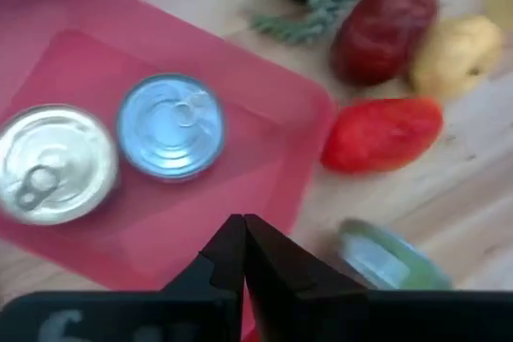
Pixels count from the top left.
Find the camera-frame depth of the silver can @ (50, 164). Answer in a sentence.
In this image, the depth of the silver can @ (50, 164) is roughly 8.3 in.
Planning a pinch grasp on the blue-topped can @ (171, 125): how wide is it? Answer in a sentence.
To grasp the blue-topped can @ (171, 125), the gripper must open about 3.2 in.
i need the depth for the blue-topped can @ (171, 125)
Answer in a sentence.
The blue-topped can @ (171, 125) lies at roughly 9.5 in from the camera.
